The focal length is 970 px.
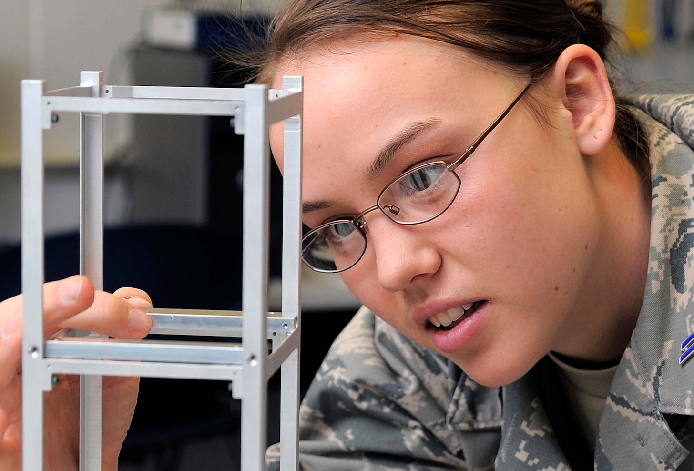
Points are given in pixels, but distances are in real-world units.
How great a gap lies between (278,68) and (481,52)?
0.73 ft

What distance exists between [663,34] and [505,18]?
2.75 meters

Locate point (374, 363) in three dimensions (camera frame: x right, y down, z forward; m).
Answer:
(0.03, 0.15, 1.16)

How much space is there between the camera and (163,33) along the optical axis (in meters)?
2.78

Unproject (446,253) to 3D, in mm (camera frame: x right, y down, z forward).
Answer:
(88, 16, 857)

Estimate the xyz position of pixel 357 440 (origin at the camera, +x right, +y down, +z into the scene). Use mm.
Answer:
(12, 238, 1122)

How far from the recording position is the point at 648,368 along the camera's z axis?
0.96 m

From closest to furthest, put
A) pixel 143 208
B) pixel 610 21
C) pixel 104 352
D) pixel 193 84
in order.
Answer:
pixel 104 352 < pixel 610 21 < pixel 193 84 < pixel 143 208

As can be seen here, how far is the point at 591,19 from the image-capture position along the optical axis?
110 centimetres

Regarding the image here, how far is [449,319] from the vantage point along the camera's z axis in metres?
0.90

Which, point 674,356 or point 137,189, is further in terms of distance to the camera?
point 137,189

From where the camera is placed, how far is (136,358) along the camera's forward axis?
0.63 m

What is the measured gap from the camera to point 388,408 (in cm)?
114

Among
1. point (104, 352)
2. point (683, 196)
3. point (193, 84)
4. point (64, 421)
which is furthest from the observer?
point (193, 84)

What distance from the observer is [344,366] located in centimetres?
116

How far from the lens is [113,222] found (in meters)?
3.07

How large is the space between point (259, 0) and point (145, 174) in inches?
26.4

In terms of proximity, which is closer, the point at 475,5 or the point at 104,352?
the point at 104,352

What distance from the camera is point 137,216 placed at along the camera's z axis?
2907 mm

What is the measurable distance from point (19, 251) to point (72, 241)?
118mm

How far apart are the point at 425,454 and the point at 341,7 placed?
0.52m

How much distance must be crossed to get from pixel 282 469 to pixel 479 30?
1.48 feet
